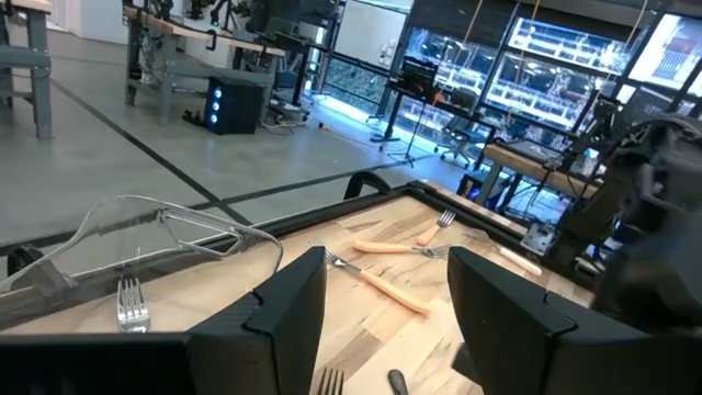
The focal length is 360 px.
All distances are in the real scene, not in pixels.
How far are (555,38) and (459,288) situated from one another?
4.773 m

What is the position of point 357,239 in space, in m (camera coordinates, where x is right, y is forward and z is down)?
(0.004, 0.593, 0.064)

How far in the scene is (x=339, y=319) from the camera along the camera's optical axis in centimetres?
42.0

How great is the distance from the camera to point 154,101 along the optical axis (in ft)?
11.929

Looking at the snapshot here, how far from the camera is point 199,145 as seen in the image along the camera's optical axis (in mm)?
2947

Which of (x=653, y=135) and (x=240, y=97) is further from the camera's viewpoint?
(x=240, y=97)

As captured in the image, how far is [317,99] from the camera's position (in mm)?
5286

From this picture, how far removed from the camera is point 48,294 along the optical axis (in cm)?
30.5

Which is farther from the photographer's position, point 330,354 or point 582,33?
point 582,33

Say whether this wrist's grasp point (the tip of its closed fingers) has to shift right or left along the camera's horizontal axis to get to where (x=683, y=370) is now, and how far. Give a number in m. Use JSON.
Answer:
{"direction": "right", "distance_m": 0.026}

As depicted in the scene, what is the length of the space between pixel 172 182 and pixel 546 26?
13.594ft

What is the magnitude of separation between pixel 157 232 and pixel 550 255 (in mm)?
725

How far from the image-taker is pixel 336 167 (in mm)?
3407

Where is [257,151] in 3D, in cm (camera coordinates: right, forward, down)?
(-87.6, 319.2, -44.3)

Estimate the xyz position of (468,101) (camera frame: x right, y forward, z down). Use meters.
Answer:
(1.248, 3.870, -1.090)

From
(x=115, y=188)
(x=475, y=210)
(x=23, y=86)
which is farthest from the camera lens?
(x=23, y=86)

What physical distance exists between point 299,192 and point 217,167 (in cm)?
65.1

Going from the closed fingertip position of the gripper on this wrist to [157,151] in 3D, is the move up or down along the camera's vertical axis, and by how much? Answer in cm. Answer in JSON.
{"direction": "up", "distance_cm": 38.4}

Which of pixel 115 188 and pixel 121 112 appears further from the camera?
pixel 121 112

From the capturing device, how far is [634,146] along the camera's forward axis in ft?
1.423

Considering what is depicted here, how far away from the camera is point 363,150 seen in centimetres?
415.6

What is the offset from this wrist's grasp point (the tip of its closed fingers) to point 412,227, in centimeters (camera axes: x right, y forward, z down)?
(10.8, 61.1, 3.4)

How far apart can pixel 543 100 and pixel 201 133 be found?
12.096 ft

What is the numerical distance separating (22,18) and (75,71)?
75.07 inches

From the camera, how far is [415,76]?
13.125 ft

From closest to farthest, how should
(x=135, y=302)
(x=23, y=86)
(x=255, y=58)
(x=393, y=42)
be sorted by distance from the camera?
(x=135, y=302) < (x=23, y=86) < (x=255, y=58) < (x=393, y=42)

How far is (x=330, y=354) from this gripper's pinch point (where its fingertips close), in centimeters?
29.9
